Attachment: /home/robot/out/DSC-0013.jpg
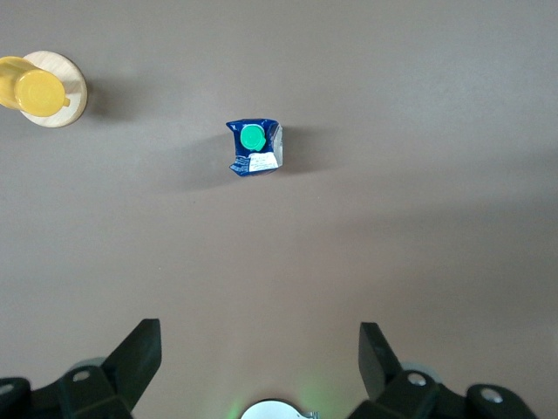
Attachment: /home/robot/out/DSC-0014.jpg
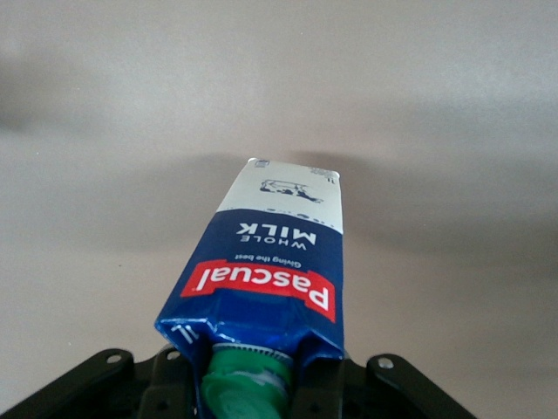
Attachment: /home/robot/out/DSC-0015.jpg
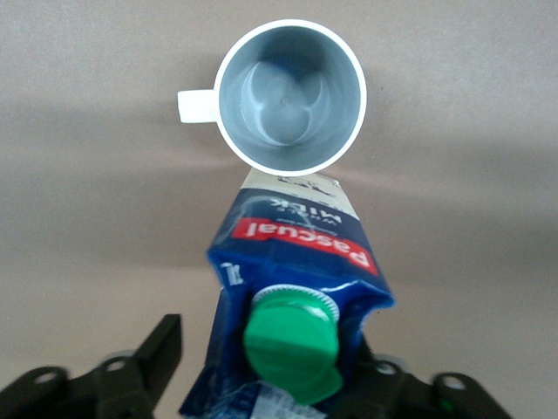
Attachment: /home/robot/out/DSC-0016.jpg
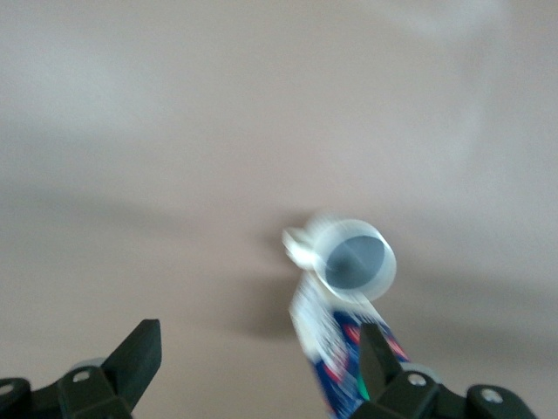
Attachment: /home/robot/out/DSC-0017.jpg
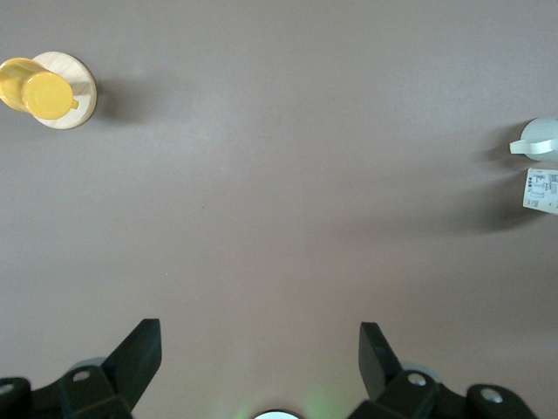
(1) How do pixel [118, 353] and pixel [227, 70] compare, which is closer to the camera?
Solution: pixel [118, 353]
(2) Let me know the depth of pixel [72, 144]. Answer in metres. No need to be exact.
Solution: 0.62
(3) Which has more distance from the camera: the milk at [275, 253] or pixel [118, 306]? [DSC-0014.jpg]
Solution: pixel [118, 306]
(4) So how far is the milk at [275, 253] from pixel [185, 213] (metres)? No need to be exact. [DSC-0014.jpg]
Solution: 0.29
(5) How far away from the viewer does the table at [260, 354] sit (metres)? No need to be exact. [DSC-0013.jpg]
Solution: 0.71
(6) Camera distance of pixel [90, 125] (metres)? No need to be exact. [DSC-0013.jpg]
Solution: 0.62
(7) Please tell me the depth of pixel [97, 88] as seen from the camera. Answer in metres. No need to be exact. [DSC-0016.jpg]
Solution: 0.40
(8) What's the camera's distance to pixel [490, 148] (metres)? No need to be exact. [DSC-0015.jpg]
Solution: 0.29
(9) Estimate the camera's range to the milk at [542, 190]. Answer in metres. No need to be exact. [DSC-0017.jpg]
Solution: 0.56
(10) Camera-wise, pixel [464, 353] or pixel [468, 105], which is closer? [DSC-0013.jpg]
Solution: pixel [468, 105]
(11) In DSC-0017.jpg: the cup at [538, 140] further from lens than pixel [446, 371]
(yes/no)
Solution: no
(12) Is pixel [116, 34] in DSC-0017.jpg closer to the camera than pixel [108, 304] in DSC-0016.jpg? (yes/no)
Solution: no
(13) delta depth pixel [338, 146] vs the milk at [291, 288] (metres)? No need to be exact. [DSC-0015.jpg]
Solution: 0.09
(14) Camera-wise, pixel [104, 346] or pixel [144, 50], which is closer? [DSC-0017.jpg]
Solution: pixel [144, 50]
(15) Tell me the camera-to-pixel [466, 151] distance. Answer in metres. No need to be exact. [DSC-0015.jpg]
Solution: 0.29
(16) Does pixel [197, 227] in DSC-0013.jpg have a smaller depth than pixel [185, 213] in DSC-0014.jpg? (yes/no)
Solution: no
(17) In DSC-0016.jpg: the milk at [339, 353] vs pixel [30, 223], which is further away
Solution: pixel [30, 223]
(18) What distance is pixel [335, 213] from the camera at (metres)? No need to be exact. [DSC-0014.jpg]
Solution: 0.17
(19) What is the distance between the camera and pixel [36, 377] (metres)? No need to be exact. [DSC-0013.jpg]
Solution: 0.72
